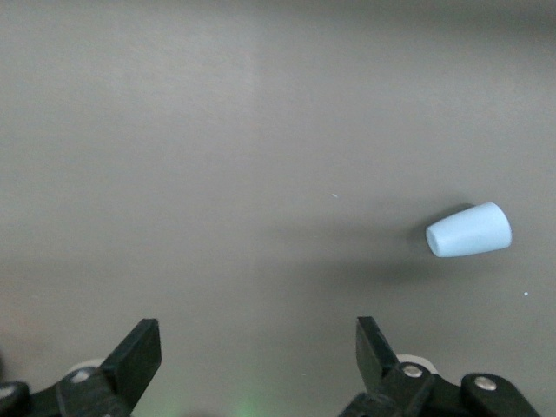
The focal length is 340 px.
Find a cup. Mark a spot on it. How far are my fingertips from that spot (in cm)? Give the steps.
Where the fingertips would meet: at (259, 339), depth ~ 16.4 cm
Cup: at (469, 231), depth ~ 51.8 cm
Forward = object depth - fingertip depth = 51.8 - 16.4 = 35.4 cm
Right of the fingertips ~ 30.3 cm
Down from the fingertips ~ -3.2 cm
Straight-line distance = sqrt(forward**2 + right**2 + down**2) = sqrt(35.4**2 + 30.3**2 + (-3.2)**2) = 46.7 cm
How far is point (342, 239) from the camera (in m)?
0.581
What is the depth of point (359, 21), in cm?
50.6
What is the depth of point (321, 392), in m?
0.646
